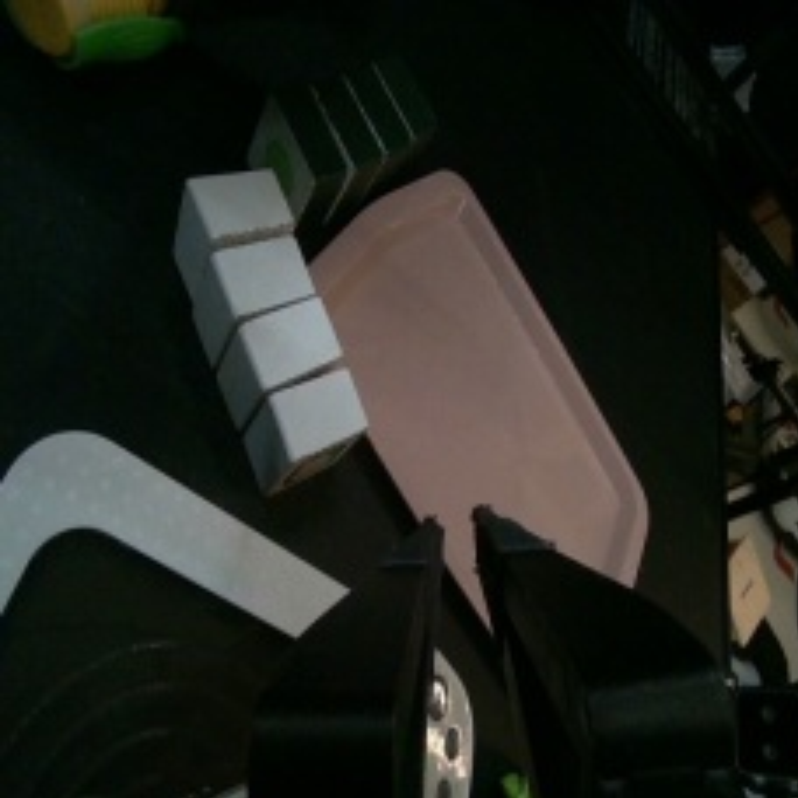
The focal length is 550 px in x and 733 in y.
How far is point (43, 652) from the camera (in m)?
0.15
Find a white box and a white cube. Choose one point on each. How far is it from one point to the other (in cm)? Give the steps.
White box: pixel (285, 348), depth ≈ 19.8 cm
White cube: pixel (246, 208), depth ≈ 20.3 cm
Difference across the image ≈ 4.3 cm
Depth difference = 20.3 - 19.8 = 0.5 cm
Straight-line distance = sqrt(difference across the image^2 + depth difference^2) = sqrt(4.3^2 + 0.5^2) = 4.3 cm
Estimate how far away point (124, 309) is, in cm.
20.2
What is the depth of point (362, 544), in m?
0.24
